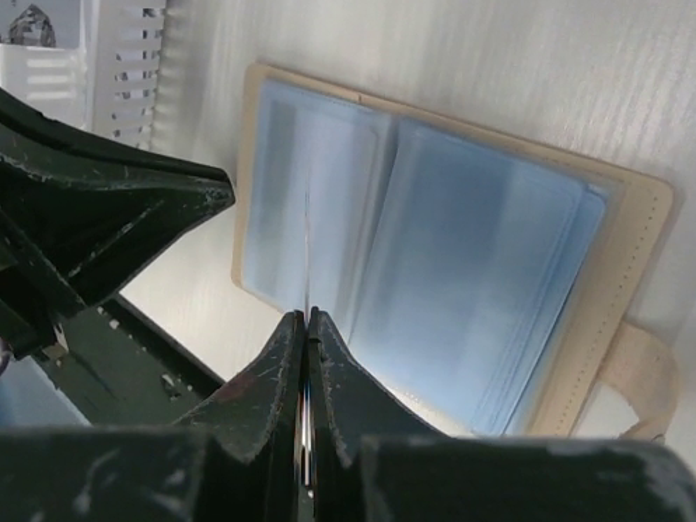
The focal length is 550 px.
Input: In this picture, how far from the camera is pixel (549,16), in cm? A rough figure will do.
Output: 15
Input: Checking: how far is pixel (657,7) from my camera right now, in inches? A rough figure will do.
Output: 5
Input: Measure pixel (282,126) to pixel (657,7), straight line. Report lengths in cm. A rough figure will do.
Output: 13
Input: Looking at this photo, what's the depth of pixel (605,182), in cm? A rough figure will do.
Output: 15
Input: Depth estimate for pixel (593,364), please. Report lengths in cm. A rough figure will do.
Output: 17
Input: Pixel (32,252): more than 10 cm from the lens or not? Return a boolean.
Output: True
